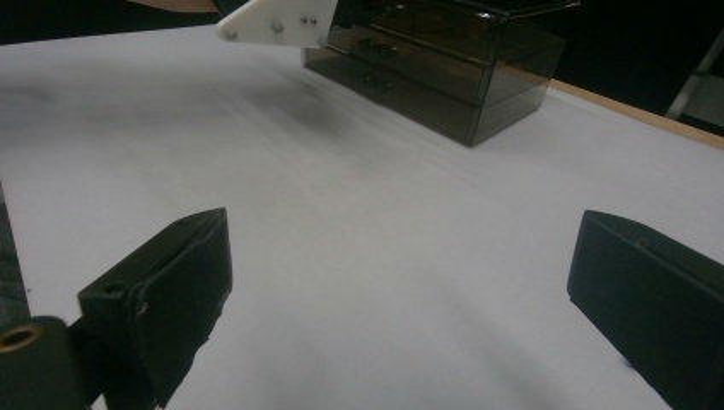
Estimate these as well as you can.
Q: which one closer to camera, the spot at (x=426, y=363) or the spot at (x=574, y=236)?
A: the spot at (x=426, y=363)
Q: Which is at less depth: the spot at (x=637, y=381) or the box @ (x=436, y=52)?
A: the spot at (x=637, y=381)
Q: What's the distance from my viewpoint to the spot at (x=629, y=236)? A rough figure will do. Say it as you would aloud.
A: seven centimetres
